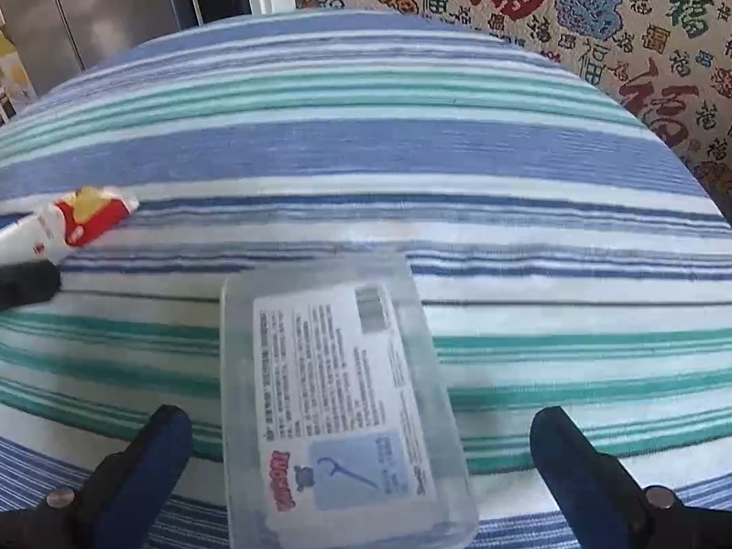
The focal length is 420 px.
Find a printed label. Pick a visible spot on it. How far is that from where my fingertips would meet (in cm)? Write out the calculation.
Where the fingertips would meet: at (364, 399), depth ≈ 12.9 cm
Printed label: at (346, 414), depth ≈ 12.3 cm
Ahead = object depth - fingertip depth = 12.3 - 12.9 = -0.6 cm
Right of the fingertips ≈ -0.5 cm
Down from the fingertips ≈ 0.3 cm
Total distance = √(ahead² + right² + down²) = √((-0.6)² + (-0.5)² + 0.3²) = 0.8 cm
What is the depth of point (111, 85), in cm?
28.8
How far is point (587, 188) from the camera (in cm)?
18.1
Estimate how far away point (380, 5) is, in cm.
50.0
